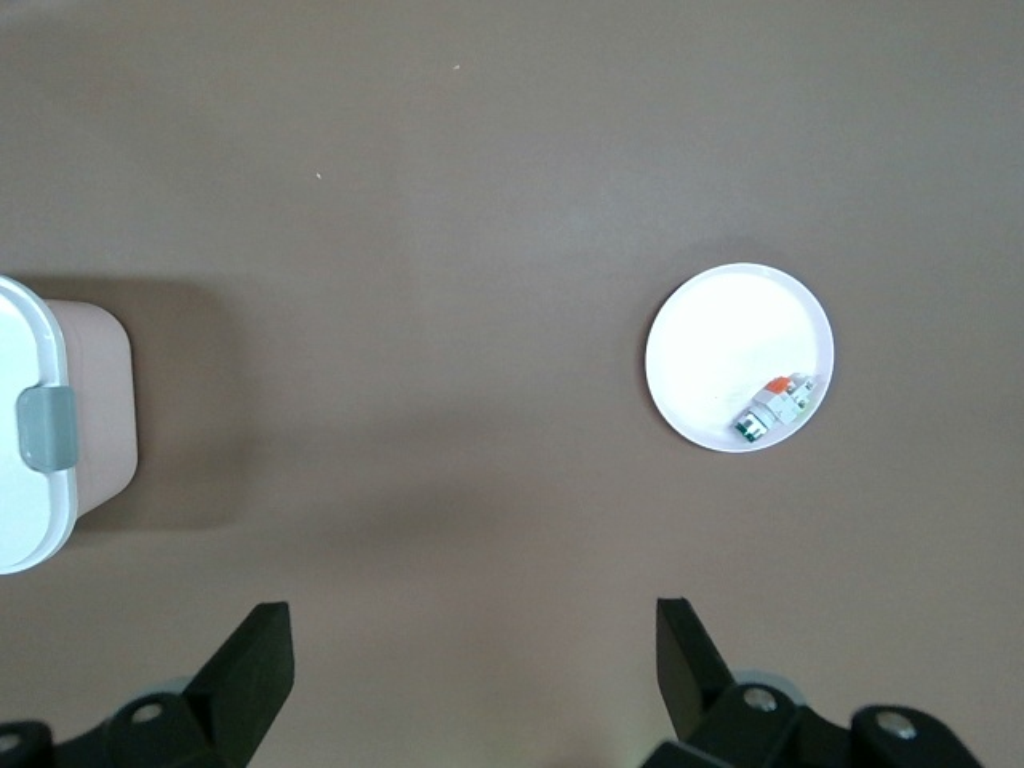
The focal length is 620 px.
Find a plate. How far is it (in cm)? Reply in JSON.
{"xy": [741, 327], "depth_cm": 61.1}
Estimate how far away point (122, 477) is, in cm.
59.4
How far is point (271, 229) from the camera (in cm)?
60.3
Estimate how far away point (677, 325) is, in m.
0.609
